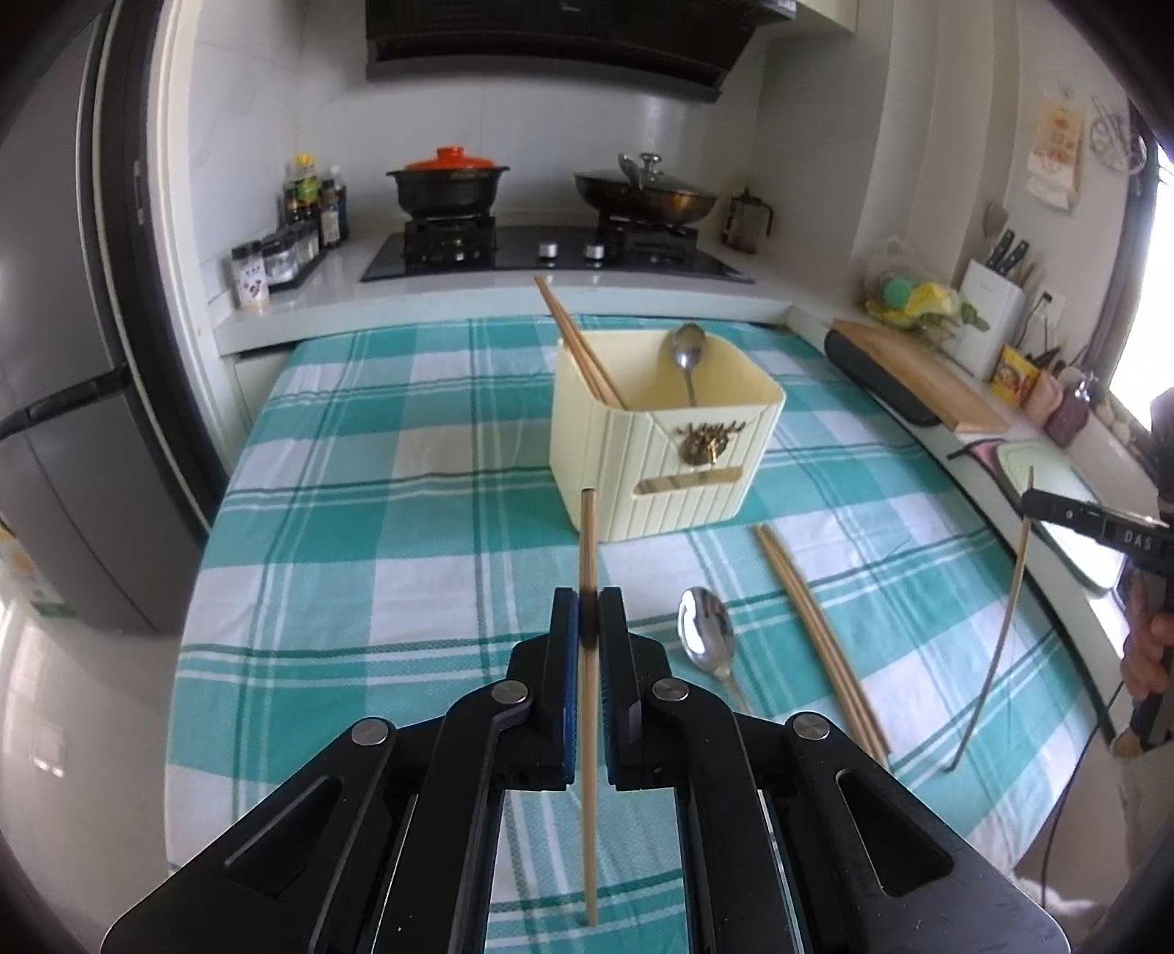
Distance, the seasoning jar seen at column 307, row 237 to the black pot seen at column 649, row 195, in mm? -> 665 mm
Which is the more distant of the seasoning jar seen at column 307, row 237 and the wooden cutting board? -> The seasoning jar
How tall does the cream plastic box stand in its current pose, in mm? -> 120 mm
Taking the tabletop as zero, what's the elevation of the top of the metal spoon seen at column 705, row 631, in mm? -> 23 mm
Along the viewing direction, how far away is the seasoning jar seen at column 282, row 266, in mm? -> 579 mm
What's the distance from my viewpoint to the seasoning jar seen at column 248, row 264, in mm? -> 498 mm
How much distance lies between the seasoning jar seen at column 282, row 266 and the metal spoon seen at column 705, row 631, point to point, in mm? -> 813 mm
